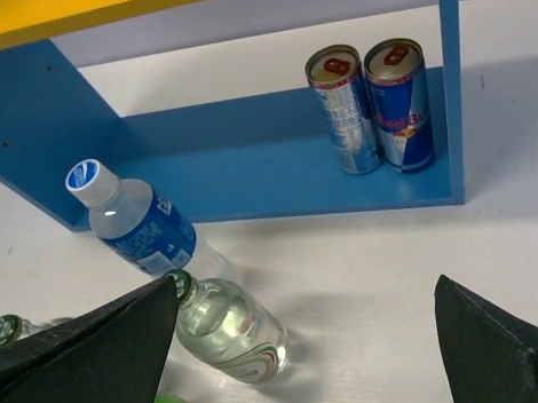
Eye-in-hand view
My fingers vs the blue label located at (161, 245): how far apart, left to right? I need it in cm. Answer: 12.7 cm to the left
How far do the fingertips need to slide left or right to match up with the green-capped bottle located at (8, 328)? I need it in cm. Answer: 22.3 cm to the left
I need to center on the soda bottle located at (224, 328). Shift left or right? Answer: Left
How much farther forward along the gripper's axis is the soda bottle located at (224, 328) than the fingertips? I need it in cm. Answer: About 7.6 cm
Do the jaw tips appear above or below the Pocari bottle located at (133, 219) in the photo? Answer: Below
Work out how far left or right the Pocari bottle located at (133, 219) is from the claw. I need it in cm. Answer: 14.1 cm to the left
